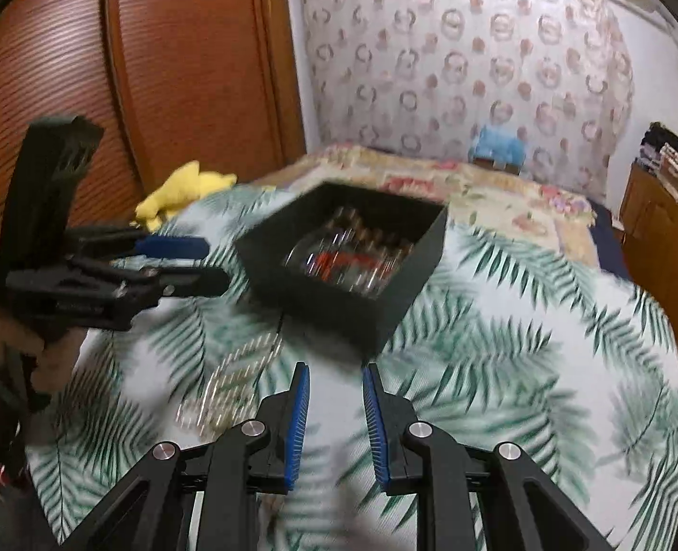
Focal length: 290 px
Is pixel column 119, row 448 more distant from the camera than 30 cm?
no
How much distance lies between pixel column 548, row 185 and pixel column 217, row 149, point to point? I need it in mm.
Just about 1937 mm.
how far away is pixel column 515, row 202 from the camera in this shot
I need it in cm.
Looks like 96.6 cm.
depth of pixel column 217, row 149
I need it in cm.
I'd estimate 104.3 cm.
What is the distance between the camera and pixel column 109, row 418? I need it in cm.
It's 15.9 cm away.
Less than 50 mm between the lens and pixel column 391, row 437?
no
